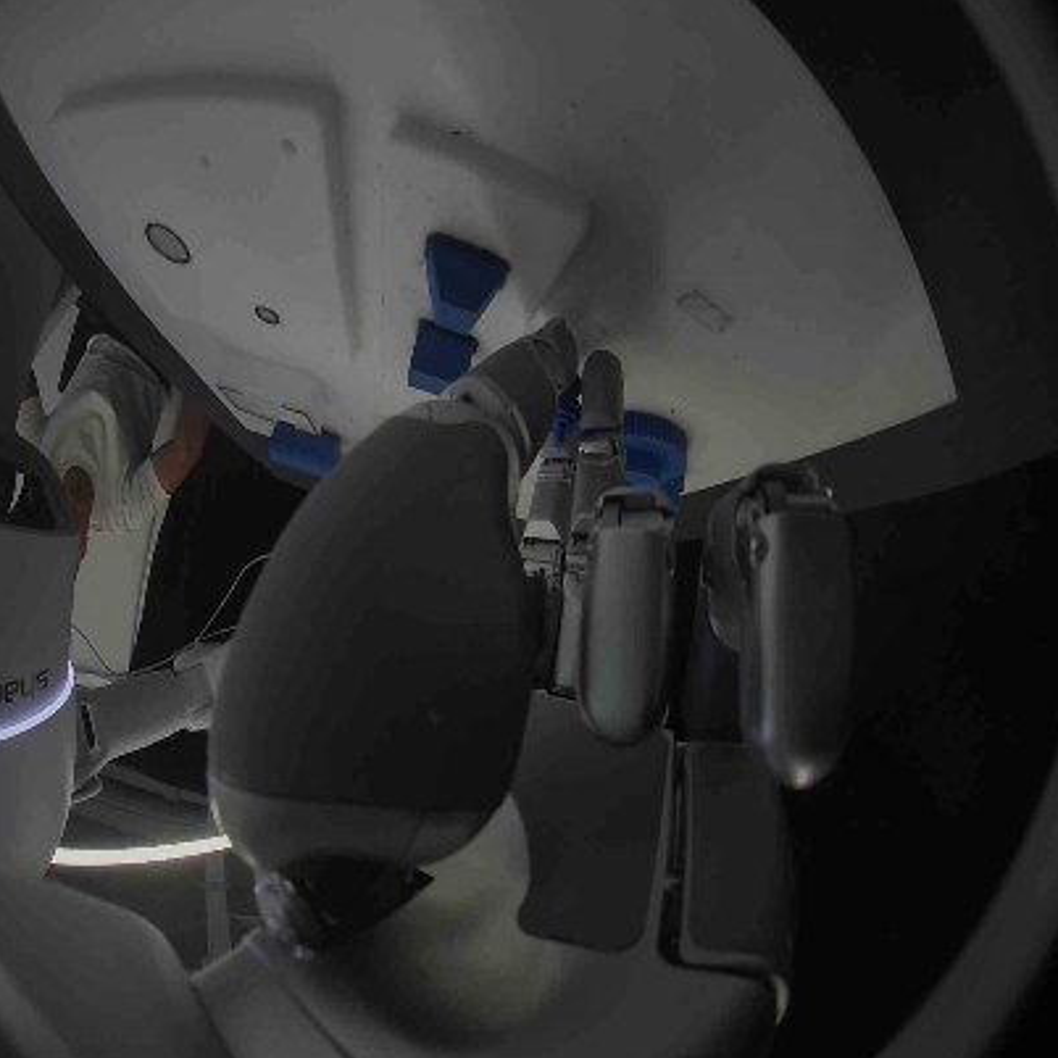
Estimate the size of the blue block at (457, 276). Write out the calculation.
Physical size ≈ 1.8 cm
Edge pixels: (436, 319), (471, 249)
Size in pixels = √((471 - 436)² + (319 - 249)²) = 78 px
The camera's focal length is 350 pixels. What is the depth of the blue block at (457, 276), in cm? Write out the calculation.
Distance from the camera = focal length · physical size / size in pixels = 350 · 1.8 / 78 = 8.1 cm
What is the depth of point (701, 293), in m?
0.086
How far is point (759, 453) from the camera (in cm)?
14.4
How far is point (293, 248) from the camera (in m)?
0.096
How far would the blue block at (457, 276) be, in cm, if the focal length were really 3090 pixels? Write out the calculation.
Distance from the camera = focal length · physical size / size in pixels = 3090 · 1.8 / 78 = 71.3 cm
